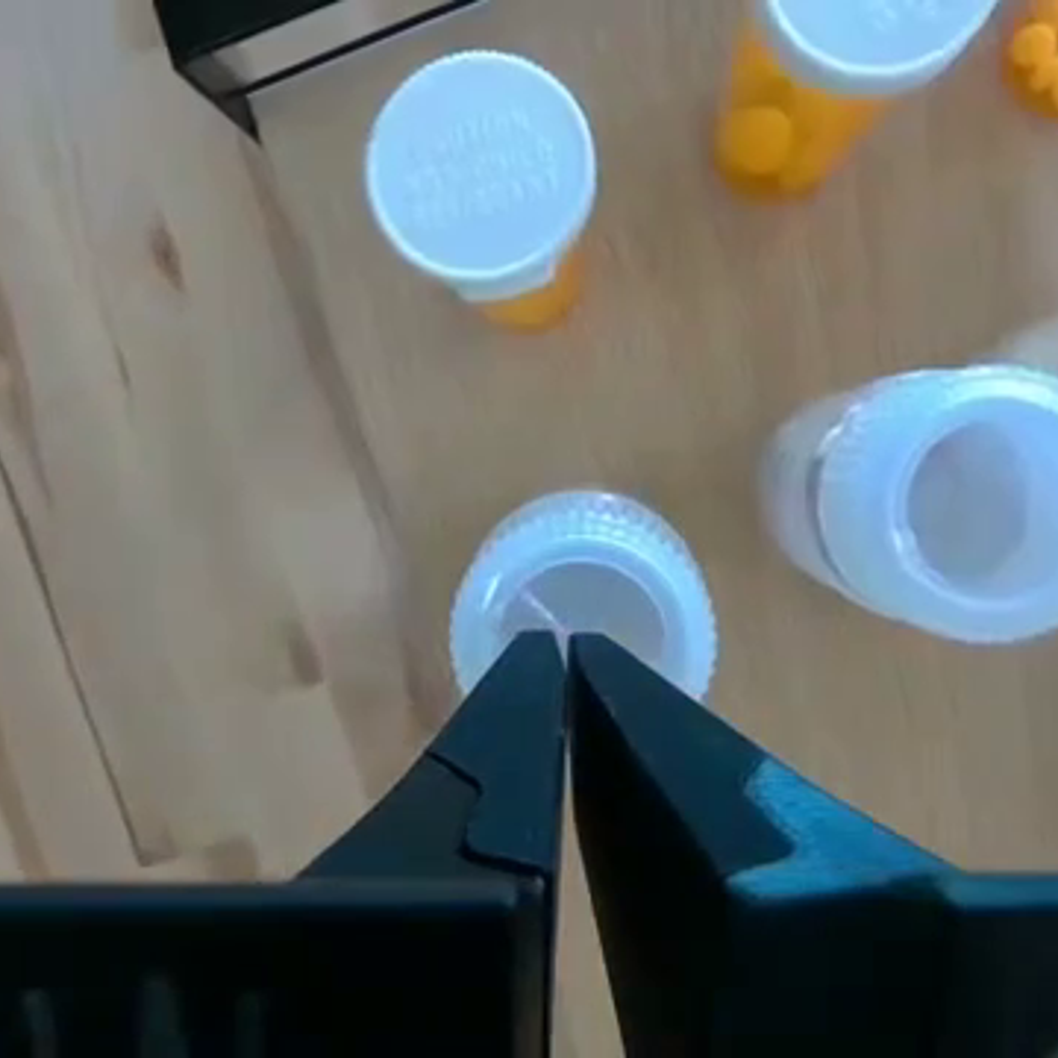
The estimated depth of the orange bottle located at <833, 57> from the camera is 10.7 cm.
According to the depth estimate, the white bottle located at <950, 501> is 11.7 cm from the camera.
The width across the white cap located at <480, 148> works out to 2.7 cm.
